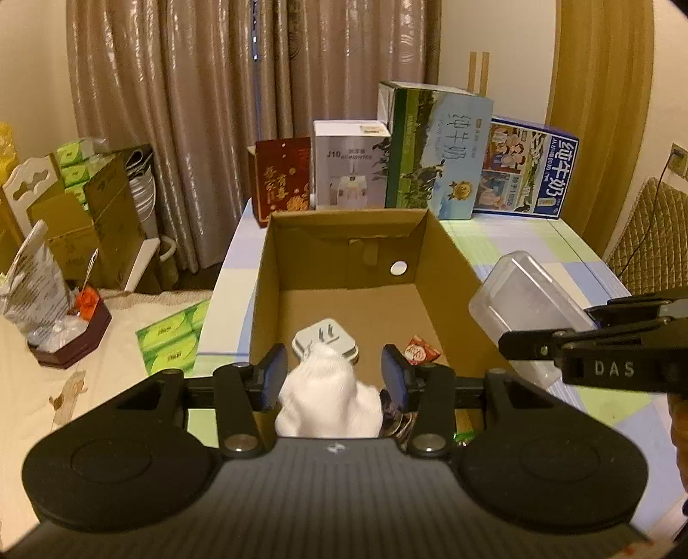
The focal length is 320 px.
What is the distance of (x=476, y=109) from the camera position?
498 mm

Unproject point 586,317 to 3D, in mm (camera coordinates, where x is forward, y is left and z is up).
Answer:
(151, -153, -28)

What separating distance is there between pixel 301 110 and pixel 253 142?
0.26 m

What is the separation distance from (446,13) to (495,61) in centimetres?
48.4

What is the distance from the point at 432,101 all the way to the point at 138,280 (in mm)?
1071

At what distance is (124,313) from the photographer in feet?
2.56

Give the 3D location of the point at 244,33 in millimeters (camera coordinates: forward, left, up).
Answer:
(1035, 387, 1010)

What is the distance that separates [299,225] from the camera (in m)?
0.40

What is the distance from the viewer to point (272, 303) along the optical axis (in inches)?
14.63

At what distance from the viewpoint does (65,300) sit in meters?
0.70

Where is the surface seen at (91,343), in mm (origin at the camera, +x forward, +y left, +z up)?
(660, 656, -190)

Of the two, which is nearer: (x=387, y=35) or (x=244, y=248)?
(x=244, y=248)

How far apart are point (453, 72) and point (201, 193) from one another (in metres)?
1.30

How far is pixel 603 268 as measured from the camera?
1.713 feet

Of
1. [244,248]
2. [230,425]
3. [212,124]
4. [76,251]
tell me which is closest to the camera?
[230,425]

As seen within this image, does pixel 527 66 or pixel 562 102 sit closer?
pixel 562 102

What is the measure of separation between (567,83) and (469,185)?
1.467 ft

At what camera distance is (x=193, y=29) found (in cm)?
99.5

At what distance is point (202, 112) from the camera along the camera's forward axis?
1.26m

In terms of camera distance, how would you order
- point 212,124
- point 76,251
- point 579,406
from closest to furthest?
1. point 579,406
2. point 76,251
3. point 212,124

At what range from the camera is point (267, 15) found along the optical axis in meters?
0.99

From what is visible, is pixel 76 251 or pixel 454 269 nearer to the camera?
pixel 454 269

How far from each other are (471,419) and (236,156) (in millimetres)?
1456
